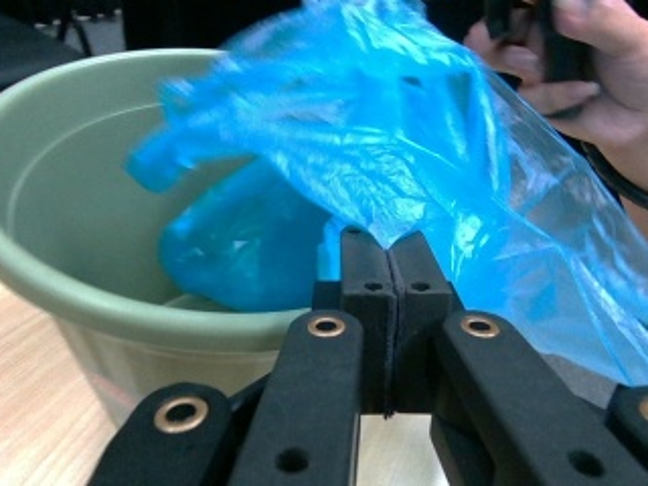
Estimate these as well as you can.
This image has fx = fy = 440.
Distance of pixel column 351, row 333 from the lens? 71 mm
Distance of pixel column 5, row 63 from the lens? 980 mm
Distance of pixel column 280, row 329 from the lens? 135 mm
